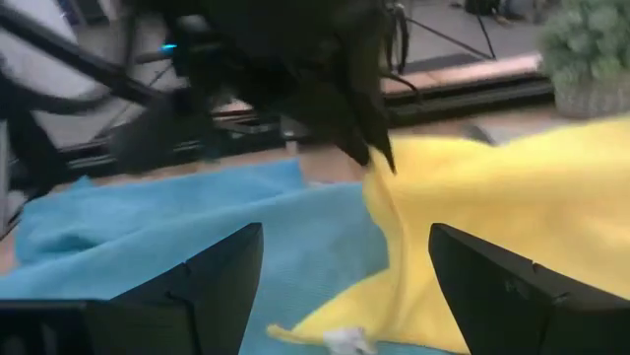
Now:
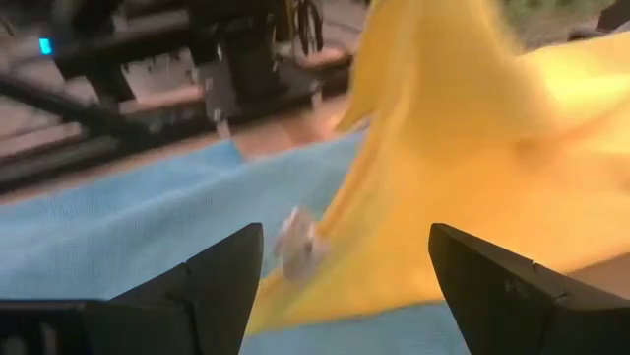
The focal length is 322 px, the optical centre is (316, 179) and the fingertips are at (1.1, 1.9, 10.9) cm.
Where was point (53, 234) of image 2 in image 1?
[146, 218]
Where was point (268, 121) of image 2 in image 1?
[333, 146]
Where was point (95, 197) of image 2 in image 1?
[180, 192]
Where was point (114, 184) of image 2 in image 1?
[195, 183]
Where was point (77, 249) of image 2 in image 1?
[164, 240]
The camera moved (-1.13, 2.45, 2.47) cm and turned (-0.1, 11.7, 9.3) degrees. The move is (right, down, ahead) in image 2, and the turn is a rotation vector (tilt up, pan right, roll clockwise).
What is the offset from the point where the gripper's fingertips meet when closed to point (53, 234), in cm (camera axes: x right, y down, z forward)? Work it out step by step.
Same point in image 1: (146, 218)
Lens distortion: small
Without the rotation = (146, 218) rotated by (0.1, -11.7, -9.3) degrees = (61, 260)
Parallax in y = 260 - 234 = 26 px
Pixels from centre = 260 - 179 = 81 px
Depth = (focal length * move down - pixels from centre * move ahead) / parallax = (322 * 2.45 - 81 * 2.47) / 26 = (788.9 - 200.07) / 26 = 588.83 / 26 = 22.6 cm
Right of the camera: about -18.7 cm
Down from the camera: about 3.9 cm
From the fingertips = (right, down, depth) - fingertips = (-18.7, 3.9, 22.6) - (1.1, 1.9, 10.9) = (-19.8, 2.0, 11.7) cm
Between the fingers? no
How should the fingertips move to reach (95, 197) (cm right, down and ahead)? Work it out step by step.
Same point in image 1: (180, 192)
Lens distortion: small
Without the rotation = (180, 192) rotated by (0.1, -11.7, -9.3) degrees = (99, 223)
Parallax in y = 223 - 197 = 26 px
Pixels from centre = 223 - 179 = 44 px
Depth = (focal length * move down - pixels from centre * move ahead) / parallax = (322 * 2.45 - 44 * 2.47) / 26 = (788.9 - 108.68) / 26 = 680.22 / 26 = 26.2 cm
Right of the camera: about -18.2 cm
Down from the camera: about 1.5 cm
From the fingertips = (right, down, depth) - fingertips = (-18.2, 1.5, 26.2) - (1.1, 1.9, 10.9) = (-19.3, -0.4, 15.3) cm
Between the fingers? no
